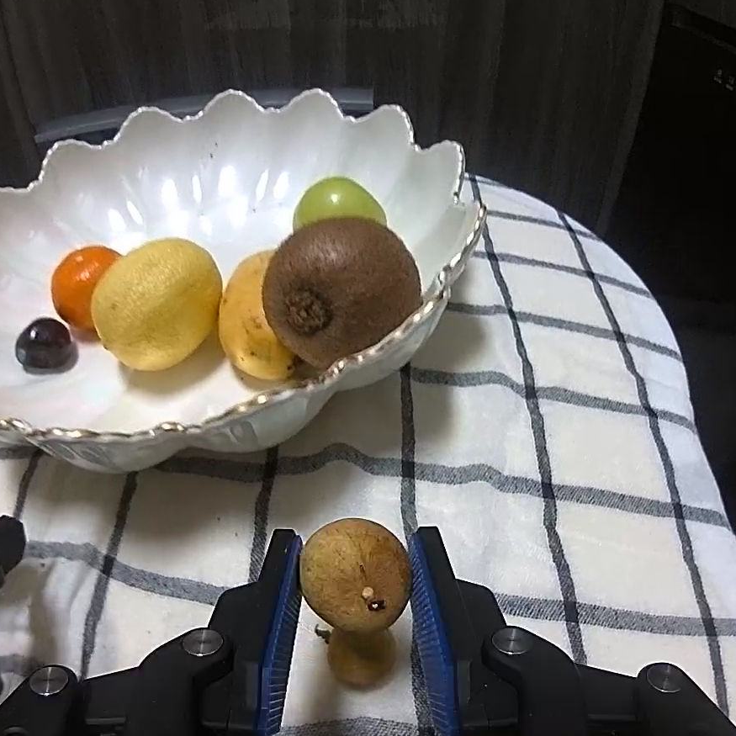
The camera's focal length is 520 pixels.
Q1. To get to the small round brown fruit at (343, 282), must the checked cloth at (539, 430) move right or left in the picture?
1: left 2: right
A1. 1: left

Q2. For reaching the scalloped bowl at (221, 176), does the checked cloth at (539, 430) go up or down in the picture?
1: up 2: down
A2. 1: up

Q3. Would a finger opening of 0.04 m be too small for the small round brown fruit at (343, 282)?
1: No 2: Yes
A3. 2: Yes

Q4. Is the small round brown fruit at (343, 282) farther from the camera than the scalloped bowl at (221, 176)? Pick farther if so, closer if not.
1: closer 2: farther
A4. 1: closer

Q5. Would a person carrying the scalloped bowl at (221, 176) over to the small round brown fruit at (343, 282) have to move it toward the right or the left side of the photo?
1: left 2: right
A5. 2: right

